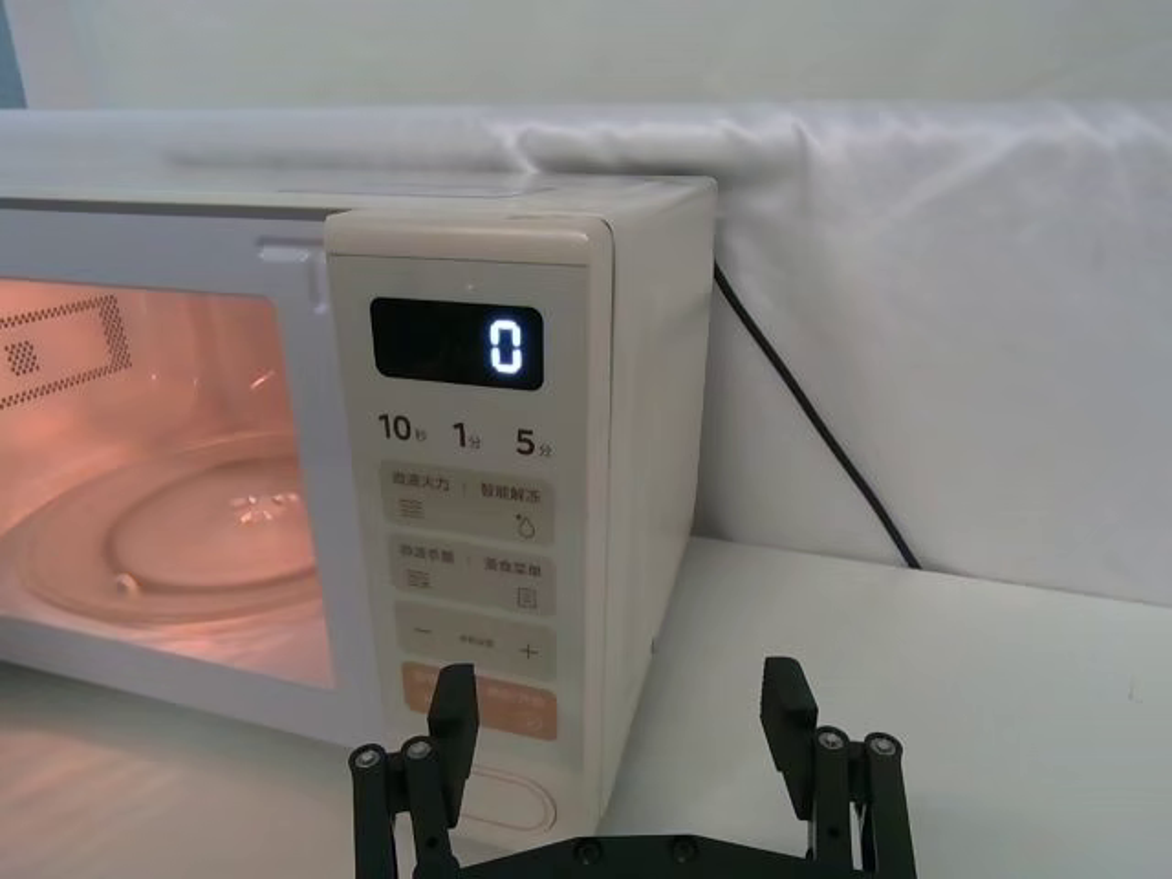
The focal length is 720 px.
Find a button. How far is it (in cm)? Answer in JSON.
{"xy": [453, 636], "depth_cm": 24.7}
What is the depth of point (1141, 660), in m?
0.419
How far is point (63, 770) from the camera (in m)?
0.337
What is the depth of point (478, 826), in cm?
28.2
